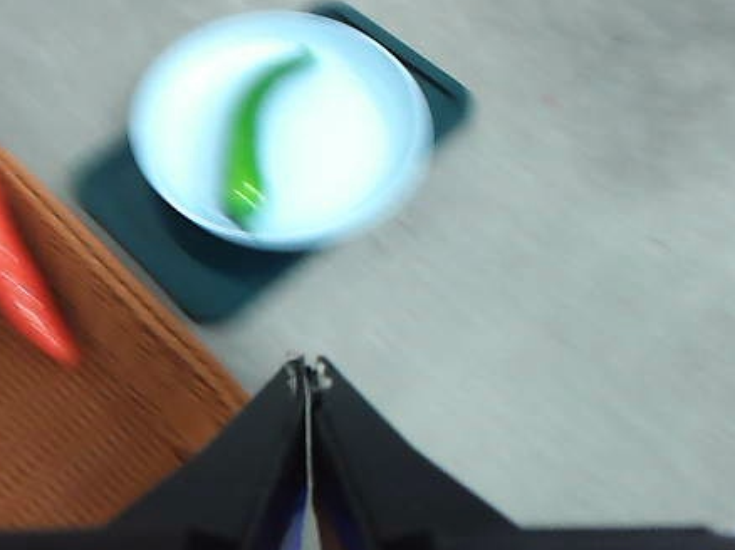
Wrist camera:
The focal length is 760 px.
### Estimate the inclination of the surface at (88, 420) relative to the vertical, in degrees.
88

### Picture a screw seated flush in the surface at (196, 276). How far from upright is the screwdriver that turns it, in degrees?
3

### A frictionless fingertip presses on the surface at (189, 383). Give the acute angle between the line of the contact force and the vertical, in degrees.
63

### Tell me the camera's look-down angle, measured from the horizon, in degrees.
61

